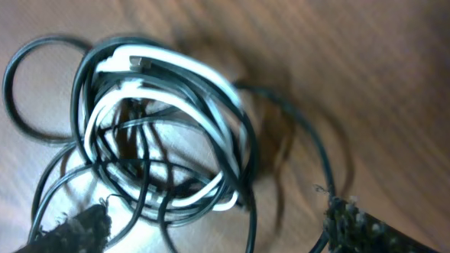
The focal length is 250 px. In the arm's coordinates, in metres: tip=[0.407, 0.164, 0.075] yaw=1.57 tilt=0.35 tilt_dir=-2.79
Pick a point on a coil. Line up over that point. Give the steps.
Coil: pixel (168, 115)
Going straight down, the gripper lands at: (221, 188)
Offset right in the picture ≈ -0.041 m
Offset up in the picture ≈ 0.041 m
Picture right, in the arm's axes = (cos(yaw), sin(yaw)) = (cos(1.57), sin(1.57)) = (0.001, 1.000)
Picture up, in the arm's axes = (-sin(yaw), cos(yaw)) = (-1.000, 0.001)
Move = offset right × picture right + offset up × picture up = -0.041 × (0.001, 1.000) + 0.041 × (-1.000, 0.001) = (-0.041, -0.041) m
Target = tip + move = (0.407, 0.164) + (-0.041, -0.041) = (0.366, 0.123) m
Length of the move = √((-0.041)² + (-0.041)²) = 0.058 m
Lined up before moving (within 0.02 m)? 0.058 ≥ 0.02, so no
